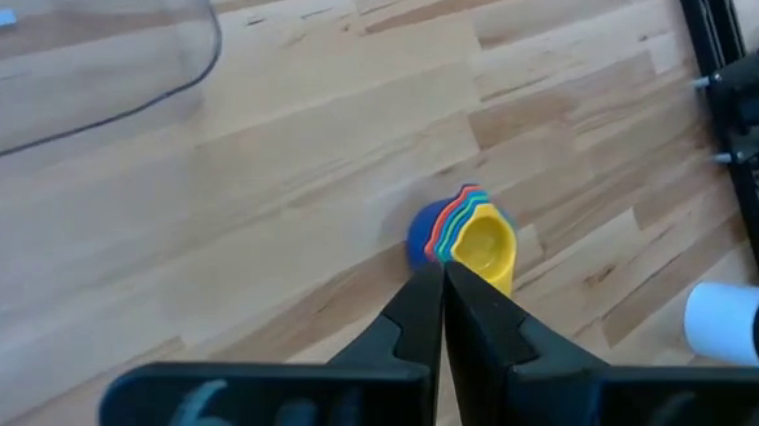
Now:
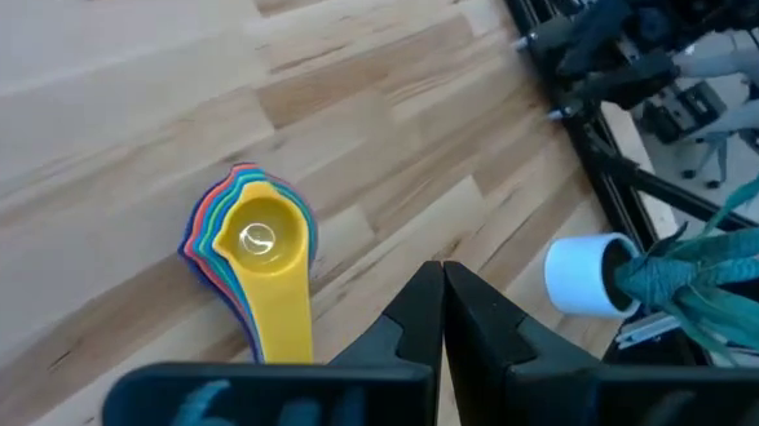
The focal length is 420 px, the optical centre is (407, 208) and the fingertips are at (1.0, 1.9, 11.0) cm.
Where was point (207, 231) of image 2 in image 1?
[445, 238]
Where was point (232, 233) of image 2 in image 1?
[463, 242]
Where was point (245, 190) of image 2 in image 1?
[477, 209]
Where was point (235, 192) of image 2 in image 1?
[469, 210]
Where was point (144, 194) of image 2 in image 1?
[384, 194]
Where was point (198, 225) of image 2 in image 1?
[437, 231]
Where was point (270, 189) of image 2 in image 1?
[495, 211]
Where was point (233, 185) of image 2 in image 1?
[466, 203]
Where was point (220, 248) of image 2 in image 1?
[455, 254]
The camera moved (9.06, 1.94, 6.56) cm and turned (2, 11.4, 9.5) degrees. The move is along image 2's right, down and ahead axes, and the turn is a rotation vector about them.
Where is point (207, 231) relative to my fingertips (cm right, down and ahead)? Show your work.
In image 1: (445, 238)
Lens distortion: small
With the camera's turn undone = (445, 238) rotated by (-2, -11.4, -9.5) degrees = (367, 253)
Parallax in x = 367 − 207 = 160 px
Pixels from centre = 367 − 407 = -40 px
Depth = (focal length × move right − pixels from centre × move ahead) / parallax = (420 × 9.06 − (-40) × 6.56) / 160 = (3805.2 − (-262.4)) / 160 = 4067.6 / 160 = 25.4 cm
Right of the camera = (x − centre x) × depth / focal length = (207 − 407) × 25.4 / 420 = -12.1 cm
Down from the camera = (y − centre y) × depth / focal length = (231 − 208) × 25.4 / 420 = 1.4 cm
From the fingertips = (right, down, depth) − fingertips = (-12.1, 1.4, 25.4) − (1.0, 1.9, 11.0) = (-13.1, -0.5, 14.4) cm
Is that point where the fingertips would close? no
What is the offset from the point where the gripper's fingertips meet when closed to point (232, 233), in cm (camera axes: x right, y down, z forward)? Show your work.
In image 1: (463, 242)
Lens distortion: small
With the camera's turn undone = (463, 242) rotated by (-2, -11.4, -9.5) degrees = (386, 254)
Parallax in x = 386 − 232 = 154 px
Pixels from centre = 386 − 407 = -21 px
Depth = (focal length × move right − pixels from centre × move ahead) / parallax = (420 × 9.06 − (-21) × 6.56) / 154 = (3805.2 − (-137.76)) / 154 = 3942.96 / 154 = 25.6 cm
Right of the camera = (x − centre x) × depth / focal length = (232 − 407) × 25.6 / 420 = -10.7 cm
Down from the camera = (y − centre y) × depth / focal length = (233 − 208) × 25.6 / 420 = 1.5 cm
From the fingertips = (right, down, depth) − fingertips = (-10.7, 1.5, 25.6) − (1.0, 1.9, 11.0) = (-11.7, -0.4, 14.6) cm
Is that point where the fingertips would close? no
